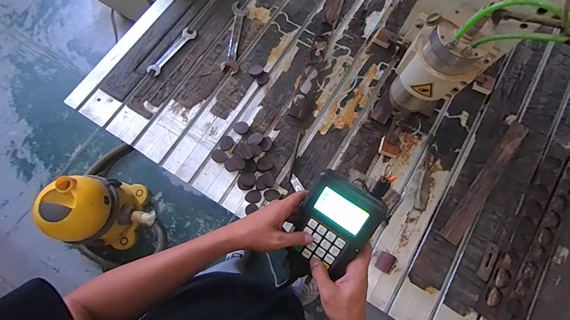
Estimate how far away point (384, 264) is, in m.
0.688
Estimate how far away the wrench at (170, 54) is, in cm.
84.5
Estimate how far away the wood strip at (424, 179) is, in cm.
75.9
